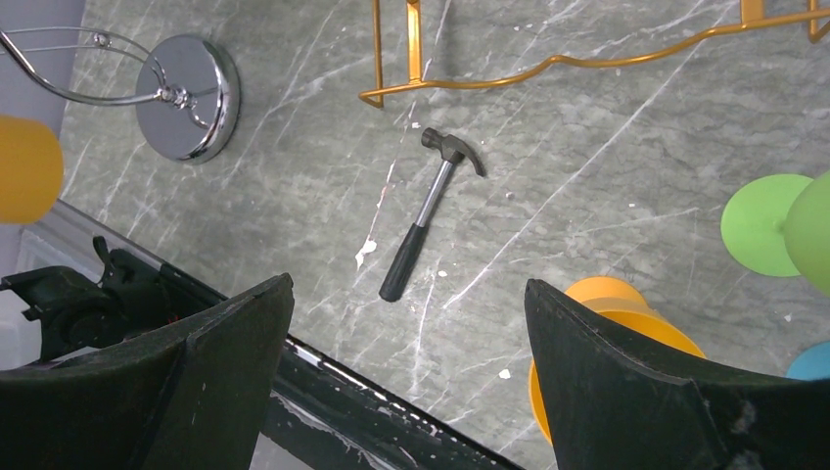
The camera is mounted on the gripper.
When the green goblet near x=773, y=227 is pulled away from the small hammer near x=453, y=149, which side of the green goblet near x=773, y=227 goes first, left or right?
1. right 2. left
1. right

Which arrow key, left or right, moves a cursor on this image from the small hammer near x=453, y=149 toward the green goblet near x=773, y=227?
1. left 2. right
2. right

